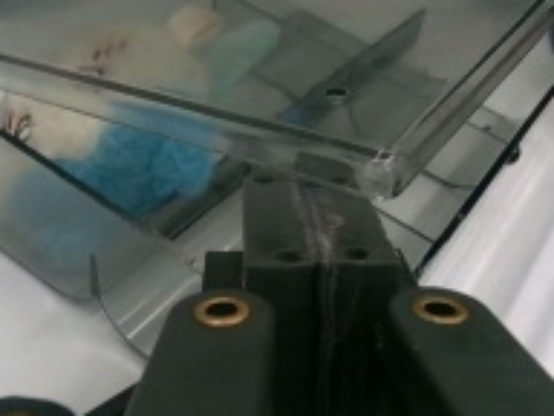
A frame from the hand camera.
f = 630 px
less depth (pixel column 214, row 212 vs pixel column 523, row 157) - pixel column 214, row 212
3D dist pixel column 411, row 391 to pixel column 509, row 299 - 13.4 centimetres
greater camera distance (pixel column 264, row 368, pixel column 163, row 53) - pixel column 163, row 53
